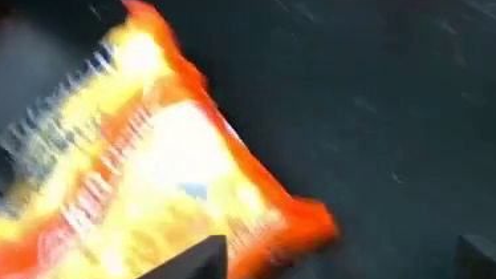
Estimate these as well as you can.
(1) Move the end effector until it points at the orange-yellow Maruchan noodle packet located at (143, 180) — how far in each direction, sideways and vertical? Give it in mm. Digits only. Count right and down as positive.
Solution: -69, -5
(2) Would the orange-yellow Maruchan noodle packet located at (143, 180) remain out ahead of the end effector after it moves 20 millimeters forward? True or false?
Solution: true
